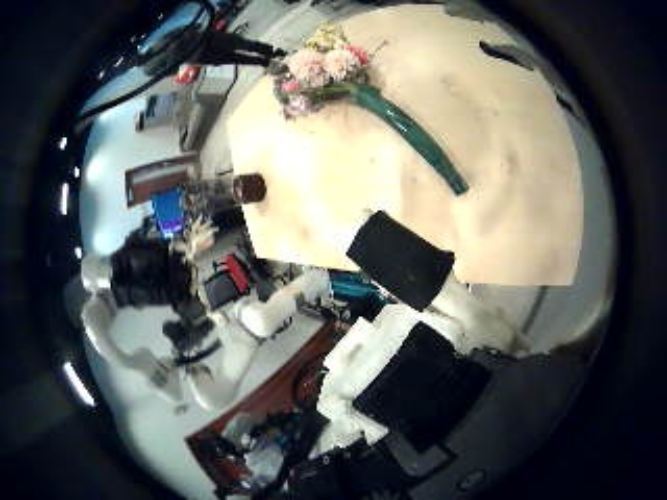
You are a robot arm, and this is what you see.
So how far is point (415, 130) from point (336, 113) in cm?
20.6 cm

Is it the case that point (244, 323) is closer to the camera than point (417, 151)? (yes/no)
no

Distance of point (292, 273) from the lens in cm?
178.0 cm

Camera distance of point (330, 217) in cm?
43.6 cm

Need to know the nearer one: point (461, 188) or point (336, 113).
point (461, 188)

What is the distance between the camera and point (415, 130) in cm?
20.9 cm

